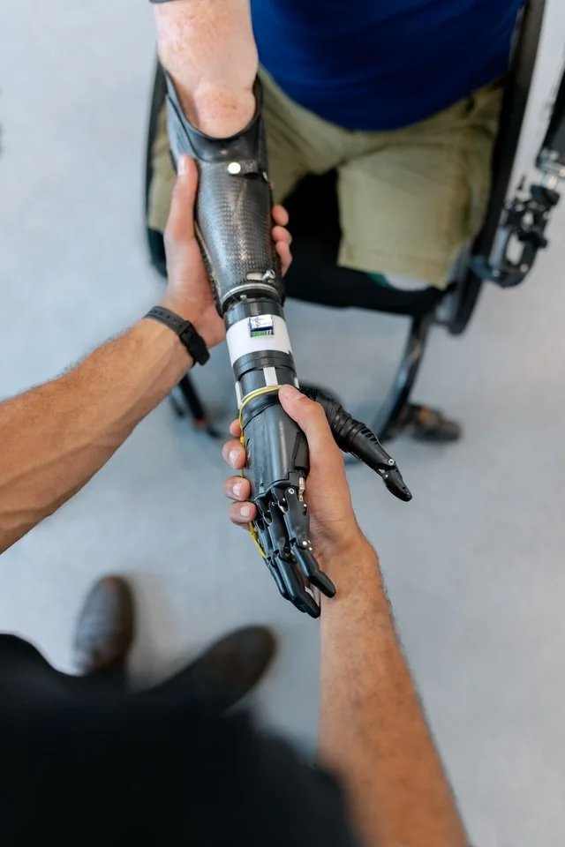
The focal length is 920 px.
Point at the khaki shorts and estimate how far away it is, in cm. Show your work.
Location: (378, 181)
Endpoints: (155, 157), (489, 189)
Size in pixels = sqrt((489 - 155)^2 + (189 - 157)^2) = 336 px
Real size: about 35.8 cm
Distance from the camera = focal length * real size / size in pixels = 920 * 35.8 / 336 = 98.0 cm
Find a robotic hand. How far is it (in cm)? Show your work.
Location: (264, 347)
Endpoints: (171, 82), (317, 616)
Size in pixels = sqrt((317 - 171)^2 + (616 - 82)^2) = 554 px
Real size: about 50.1 cm
Distance from the camera = focal length * real size / size in pixels = 920 * 50.1 / 554 = 83.2 cm
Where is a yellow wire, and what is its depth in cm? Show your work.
Location: (243, 442)
Endpoints: (253, 391), (264, 557)
Size in pixels = sqrt((264 - 253)^2 + (557 - 391)^2) = 166 px
Real size: about 14.3 cm
Distance from the camera = focal length * real size / size in pixels = 920 * 14.3 / 166 = 79.3 cm
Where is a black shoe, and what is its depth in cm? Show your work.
Location: (223, 669)
Endpoints: (146, 693), (274, 640)
Size in pixels = sqrt((274 - 146)^2 + (693 - 640)^2) = 139 px
Real size: about 16.6 cm
Distance from the camera = focal length * real size / size in pixels = 920 * 16.6 / 139 = 109.9 cm
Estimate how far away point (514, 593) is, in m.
1.172
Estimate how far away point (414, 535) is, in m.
1.214
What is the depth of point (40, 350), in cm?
136.4
